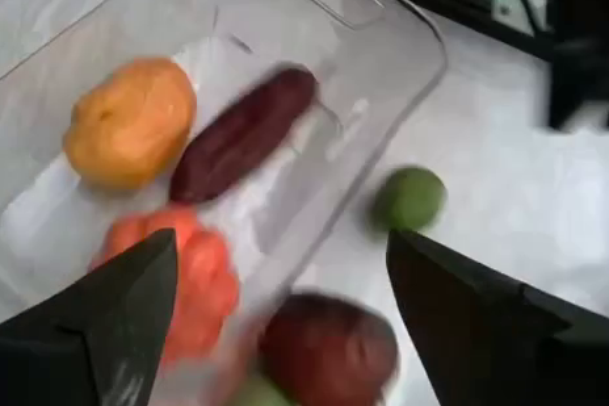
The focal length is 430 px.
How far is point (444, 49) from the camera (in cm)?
38.0
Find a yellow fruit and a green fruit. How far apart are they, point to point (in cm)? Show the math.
Yellow fruit: at (126, 134), depth ≈ 21.6 cm
Green fruit: at (410, 199), depth ≈ 27.4 cm
Offset in the image plane ≈ 17.0 cm
Depth offset = 27.4 - 21.6 = 5.8 cm
Straight-line distance = √(offset in the image plane² + depth offset²) = √(17.0² + 5.8²) = 18.0 cm
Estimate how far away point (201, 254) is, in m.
0.20
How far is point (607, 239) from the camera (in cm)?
34.1
